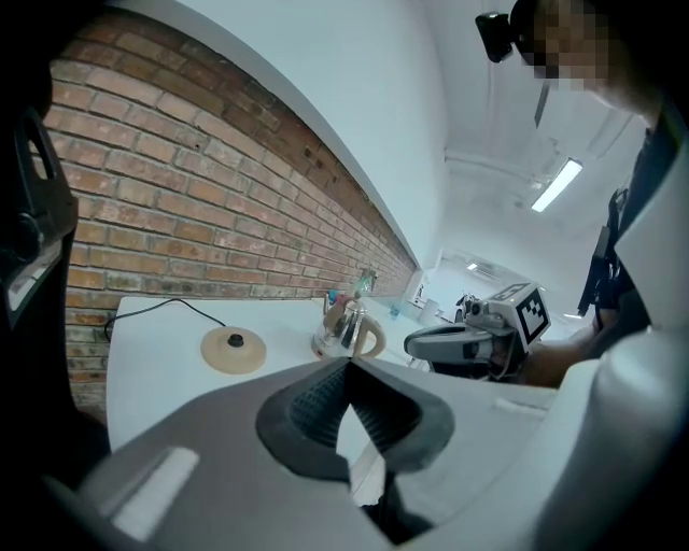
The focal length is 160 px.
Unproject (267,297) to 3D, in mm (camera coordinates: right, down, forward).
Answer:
(-357, 101, 673)

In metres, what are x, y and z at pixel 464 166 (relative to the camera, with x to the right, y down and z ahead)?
(1.638, -1.534, 1.749)

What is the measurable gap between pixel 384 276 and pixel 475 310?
1.66 metres

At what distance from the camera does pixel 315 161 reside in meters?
0.60

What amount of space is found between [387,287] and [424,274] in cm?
172.5

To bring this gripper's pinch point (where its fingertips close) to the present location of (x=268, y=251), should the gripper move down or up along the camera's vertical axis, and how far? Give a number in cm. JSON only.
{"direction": "up", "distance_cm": 14.6}

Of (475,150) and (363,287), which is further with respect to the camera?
(475,150)

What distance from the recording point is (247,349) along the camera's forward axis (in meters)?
0.34

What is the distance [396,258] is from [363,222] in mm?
1055

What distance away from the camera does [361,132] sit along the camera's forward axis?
21.10 inches

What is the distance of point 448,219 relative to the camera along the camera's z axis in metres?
3.23

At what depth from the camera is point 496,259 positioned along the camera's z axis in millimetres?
2668

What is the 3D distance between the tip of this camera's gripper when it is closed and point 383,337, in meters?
0.37

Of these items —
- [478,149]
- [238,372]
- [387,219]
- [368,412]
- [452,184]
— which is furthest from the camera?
[452,184]

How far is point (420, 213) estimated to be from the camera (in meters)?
1.63

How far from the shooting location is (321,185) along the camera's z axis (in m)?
0.68

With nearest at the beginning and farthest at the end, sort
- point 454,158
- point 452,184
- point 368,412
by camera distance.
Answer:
point 368,412 < point 454,158 < point 452,184

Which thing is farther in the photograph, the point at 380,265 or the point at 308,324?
the point at 380,265

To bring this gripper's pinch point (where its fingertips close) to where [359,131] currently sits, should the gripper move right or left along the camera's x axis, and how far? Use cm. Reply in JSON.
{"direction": "right", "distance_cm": 3.5}

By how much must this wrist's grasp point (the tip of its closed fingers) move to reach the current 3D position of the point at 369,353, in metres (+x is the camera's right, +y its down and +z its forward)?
(0.055, 0.178, 0.338)

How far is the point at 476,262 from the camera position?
16.141 ft

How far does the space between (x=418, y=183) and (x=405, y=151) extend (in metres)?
0.45

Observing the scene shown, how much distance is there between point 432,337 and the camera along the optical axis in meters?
0.18

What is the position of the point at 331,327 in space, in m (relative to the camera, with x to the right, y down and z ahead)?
(-0.050, 0.156, 0.462)

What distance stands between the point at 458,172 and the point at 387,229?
2324 millimetres

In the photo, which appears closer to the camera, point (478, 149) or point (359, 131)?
point (359, 131)

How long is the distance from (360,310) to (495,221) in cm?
398.7
